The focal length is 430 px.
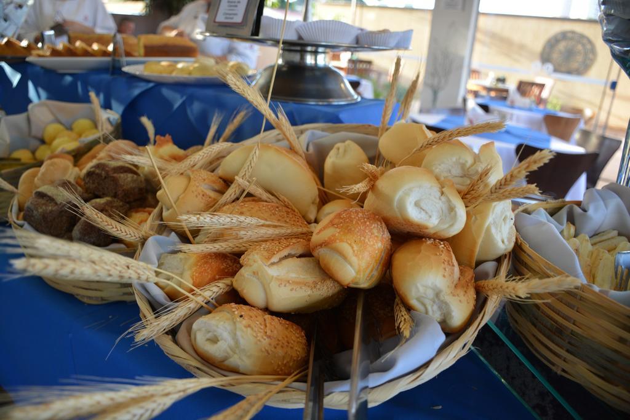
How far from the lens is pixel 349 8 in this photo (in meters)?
9.08

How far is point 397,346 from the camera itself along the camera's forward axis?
452mm

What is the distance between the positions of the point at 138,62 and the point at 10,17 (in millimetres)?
982

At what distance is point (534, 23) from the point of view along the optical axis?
7.54m

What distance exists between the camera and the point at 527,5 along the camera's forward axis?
7.45m

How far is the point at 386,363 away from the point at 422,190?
0.20 m

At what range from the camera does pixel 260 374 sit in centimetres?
46

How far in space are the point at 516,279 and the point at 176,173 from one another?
1.80ft

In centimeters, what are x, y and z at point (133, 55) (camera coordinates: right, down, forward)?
(-87, -74, 205)

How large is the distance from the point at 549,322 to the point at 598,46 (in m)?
8.32

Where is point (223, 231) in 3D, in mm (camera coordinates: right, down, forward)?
(-123, 29, 572)

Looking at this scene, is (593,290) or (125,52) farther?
(125,52)

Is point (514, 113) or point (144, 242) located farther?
point (514, 113)

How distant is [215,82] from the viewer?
1.47 m

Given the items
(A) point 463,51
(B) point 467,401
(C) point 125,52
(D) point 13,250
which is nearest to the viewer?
(D) point 13,250

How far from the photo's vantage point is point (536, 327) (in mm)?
574

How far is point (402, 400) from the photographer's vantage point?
57cm

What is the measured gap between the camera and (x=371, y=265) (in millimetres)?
493

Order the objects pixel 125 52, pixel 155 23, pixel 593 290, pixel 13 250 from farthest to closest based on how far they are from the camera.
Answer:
1. pixel 155 23
2. pixel 125 52
3. pixel 593 290
4. pixel 13 250

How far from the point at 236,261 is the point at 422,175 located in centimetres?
29

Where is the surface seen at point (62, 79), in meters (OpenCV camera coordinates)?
(-1.06, -0.55, 1.79)

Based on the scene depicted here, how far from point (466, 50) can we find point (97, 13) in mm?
3604
